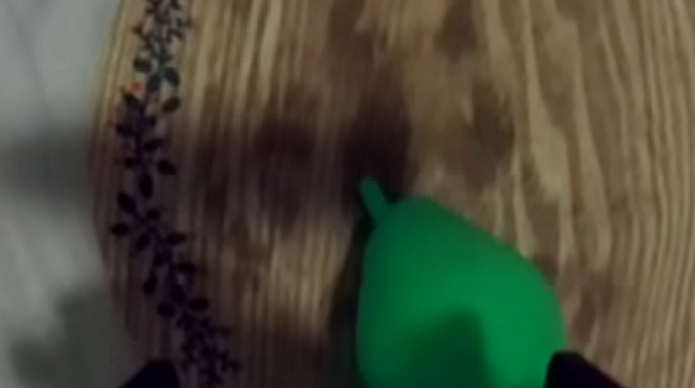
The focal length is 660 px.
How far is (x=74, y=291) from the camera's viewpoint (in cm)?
26.4

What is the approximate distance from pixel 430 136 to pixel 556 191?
0.056m

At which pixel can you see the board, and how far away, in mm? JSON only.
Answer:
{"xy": [631, 108], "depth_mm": 255}

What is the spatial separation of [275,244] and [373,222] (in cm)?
4.0

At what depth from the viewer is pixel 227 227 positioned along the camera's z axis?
10.22 inches

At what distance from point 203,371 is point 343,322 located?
62 mm

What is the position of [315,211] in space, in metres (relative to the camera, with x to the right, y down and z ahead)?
(-0.012, 0.007, 0.262)

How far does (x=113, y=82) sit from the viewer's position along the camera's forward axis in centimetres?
25.4

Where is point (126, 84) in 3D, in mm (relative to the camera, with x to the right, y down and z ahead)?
(-89, -44, 255)

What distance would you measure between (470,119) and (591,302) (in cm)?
9.0

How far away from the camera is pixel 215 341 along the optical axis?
0.261 metres

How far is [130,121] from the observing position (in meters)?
0.255

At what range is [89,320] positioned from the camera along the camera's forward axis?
10.38 inches

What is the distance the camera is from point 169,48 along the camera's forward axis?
25.6 cm

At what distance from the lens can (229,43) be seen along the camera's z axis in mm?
258
